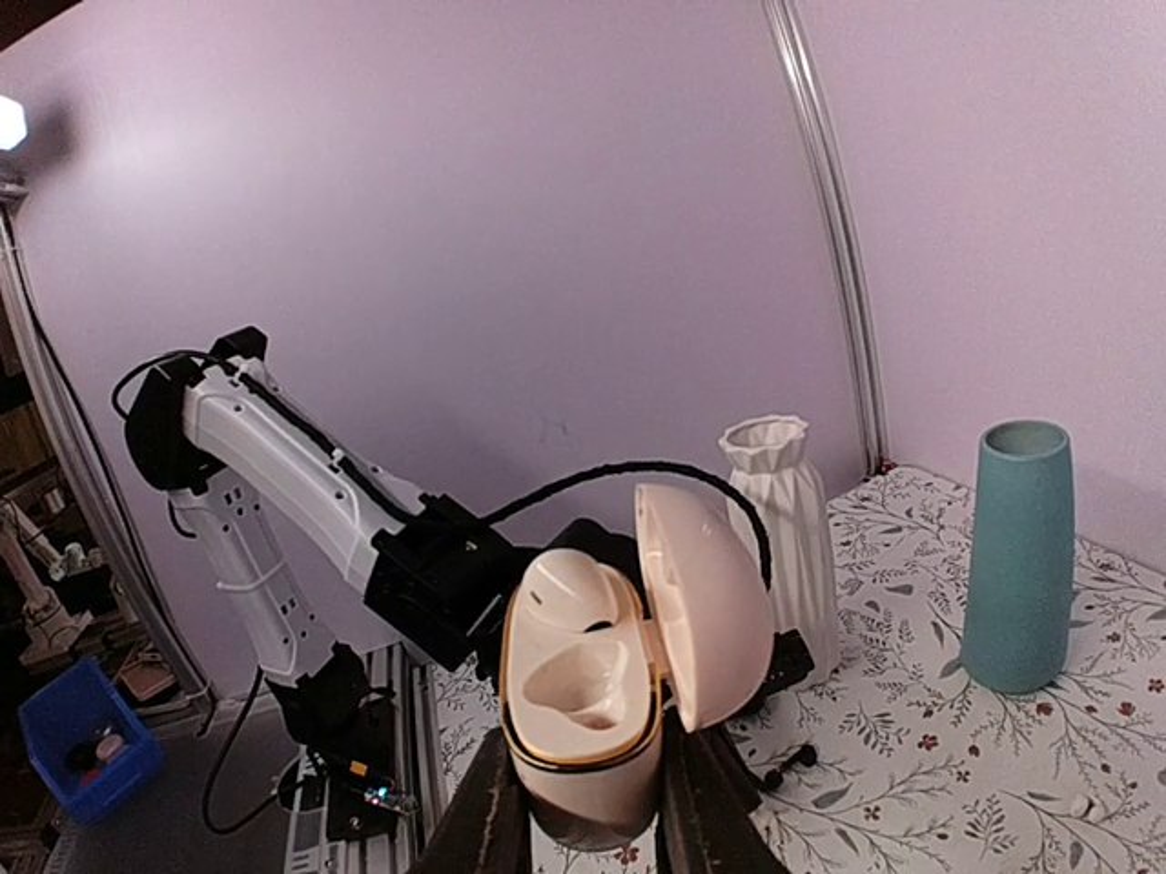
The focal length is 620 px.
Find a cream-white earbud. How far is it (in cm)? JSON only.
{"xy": [569, 592], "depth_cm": 9.3}
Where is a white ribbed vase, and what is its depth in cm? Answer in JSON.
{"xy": [775, 474], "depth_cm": 44.6}
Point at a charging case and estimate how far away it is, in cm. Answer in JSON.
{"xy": [589, 665], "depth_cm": 8.5}
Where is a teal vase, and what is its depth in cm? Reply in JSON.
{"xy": [1013, 650], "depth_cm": 38.6}
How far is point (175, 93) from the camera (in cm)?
52.6
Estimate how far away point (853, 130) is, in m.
0.69
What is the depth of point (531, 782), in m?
0.07
